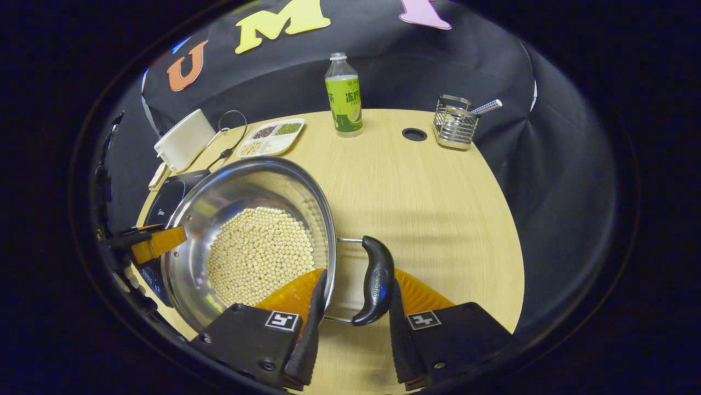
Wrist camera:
<question>please estimate depth for the pot at (246,186)</question>
<answer>22.1 centimeters</answer>
<question>Give the 3D distance separating the spot at pixel (274,230) and the pot at (246,186).</question>
<answer>8.4 centimeters</answer>
<question>Of the spot at pixel (341,329) and the spot at pixel (273,105), which is a longer way from the camera?</question>
<answer>The spot at pixel (273,105)</answer>
<question>Estimate the distance from the camera to the spot at pixel (253,230).</question>
<answer>21.6 centimeters</answer>
